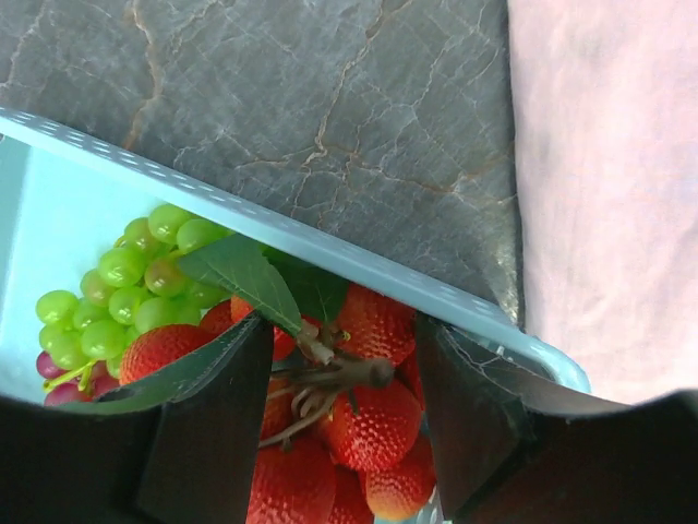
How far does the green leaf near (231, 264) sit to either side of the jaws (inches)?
About 1.5 inches to the left, I think.
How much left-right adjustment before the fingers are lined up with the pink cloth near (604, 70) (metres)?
0.094 metres to the right, more or less.
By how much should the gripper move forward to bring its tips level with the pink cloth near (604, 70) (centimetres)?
About 6.8 centimetres.
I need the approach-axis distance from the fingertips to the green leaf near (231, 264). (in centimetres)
1.1 centimetres along the approach axis.
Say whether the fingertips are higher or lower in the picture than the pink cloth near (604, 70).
In the picture, the fingertips appear lower than the pink cloth near (604, 70).
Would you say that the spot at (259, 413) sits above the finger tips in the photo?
No.
